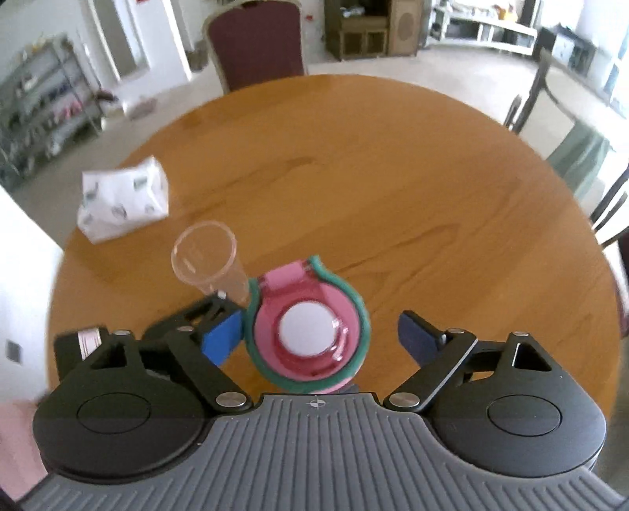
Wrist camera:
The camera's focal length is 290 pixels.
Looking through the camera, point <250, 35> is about 0.73 m away.
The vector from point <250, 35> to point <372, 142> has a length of 0.68 m.
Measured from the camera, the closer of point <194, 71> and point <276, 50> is point <276, 50>.
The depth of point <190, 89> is 1.98 m.
